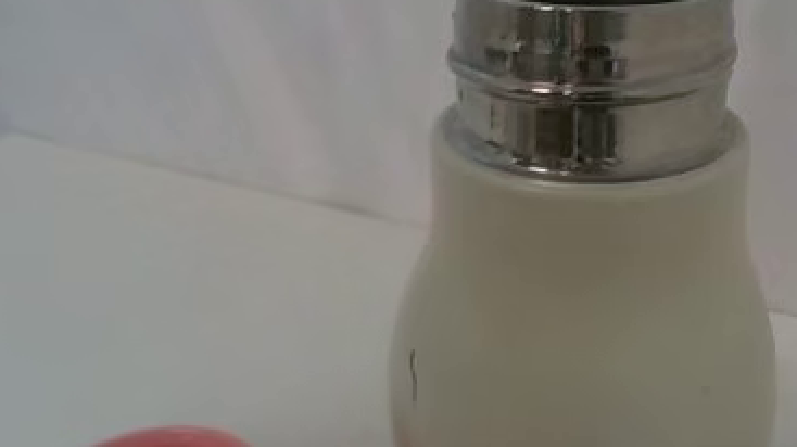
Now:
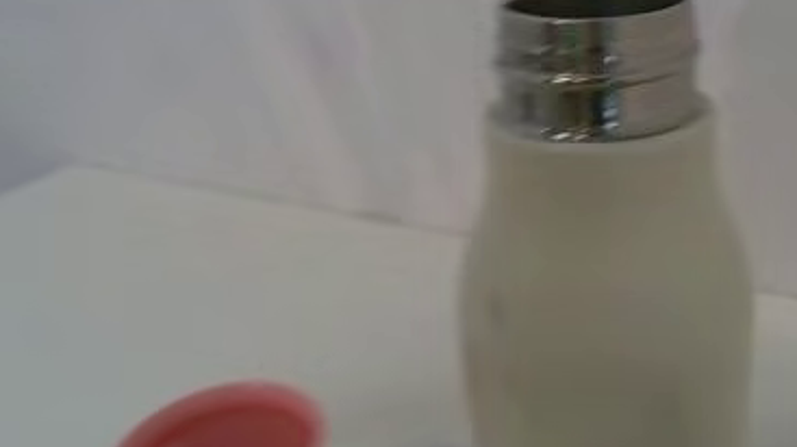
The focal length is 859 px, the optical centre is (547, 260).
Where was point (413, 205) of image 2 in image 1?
[385, 194]
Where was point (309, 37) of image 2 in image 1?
[273, 3]
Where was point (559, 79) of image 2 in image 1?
moved
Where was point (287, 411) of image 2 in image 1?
out of view
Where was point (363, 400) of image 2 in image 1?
[322, 423]
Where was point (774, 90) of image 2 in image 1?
out of view
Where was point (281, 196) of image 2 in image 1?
[239, 177]
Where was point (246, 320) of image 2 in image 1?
[192, 321]
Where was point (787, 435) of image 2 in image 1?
out of view
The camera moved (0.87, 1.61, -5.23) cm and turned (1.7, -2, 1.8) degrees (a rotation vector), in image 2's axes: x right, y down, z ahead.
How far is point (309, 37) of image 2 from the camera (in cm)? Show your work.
In image 1: (273, 3)
Lens distortion: small
Corrected for the turn = (273, 3) rotated by (-1.7, 2, -1.8) degrees = (300, 41)
Parallax in x = 300 − 309 = -9 px, too small to triangulate
Depth ≈ 55.2 cm
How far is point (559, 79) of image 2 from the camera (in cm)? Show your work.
In image 1: it moved, so can't triangulate
Depth ≈ 16.3 cm
